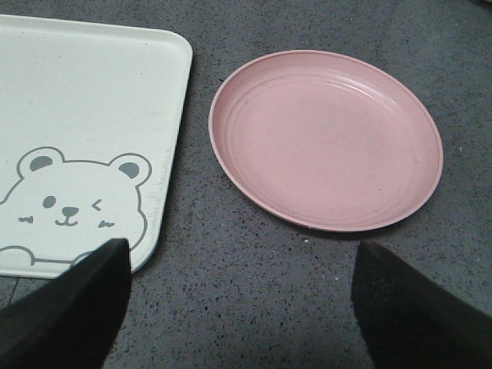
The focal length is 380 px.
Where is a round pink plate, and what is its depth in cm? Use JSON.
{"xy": [323, 138], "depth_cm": 34.8}
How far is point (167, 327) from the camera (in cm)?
25.2
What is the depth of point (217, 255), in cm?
28.1
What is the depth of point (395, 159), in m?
0.336
